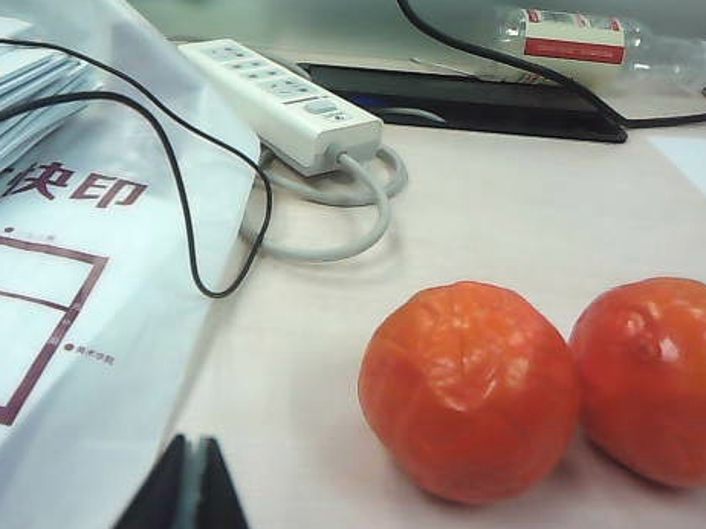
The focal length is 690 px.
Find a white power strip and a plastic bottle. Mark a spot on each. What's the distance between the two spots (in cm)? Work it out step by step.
White power strip: at (307, 126), depth ≈ 43.5 cm
Plastic bottle: at (596, 49), depth ≈ 58.5 cm
Difference across the image ≈ 26.2 cm
Depth difference = 58.5 − 43.5 = 15.0 cm
Distance = √(difference across the image² + depth difference²) = √(26.2² + 15.0²) = 30.2 cm
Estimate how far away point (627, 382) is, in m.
0.249
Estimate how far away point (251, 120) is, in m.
0.478
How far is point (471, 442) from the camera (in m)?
0.227
